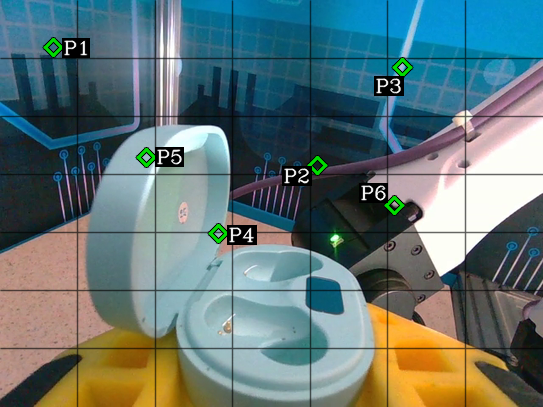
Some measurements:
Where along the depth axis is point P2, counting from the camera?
Somewhere near 715 millimetres.
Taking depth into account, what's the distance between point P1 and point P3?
596 millimetres or so.
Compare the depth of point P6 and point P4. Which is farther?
Farther: point P6
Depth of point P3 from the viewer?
It's roughly 589 millimetres from the lens.
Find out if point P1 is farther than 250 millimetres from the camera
Yes.
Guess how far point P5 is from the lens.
Somewhere near 50 millimetres.
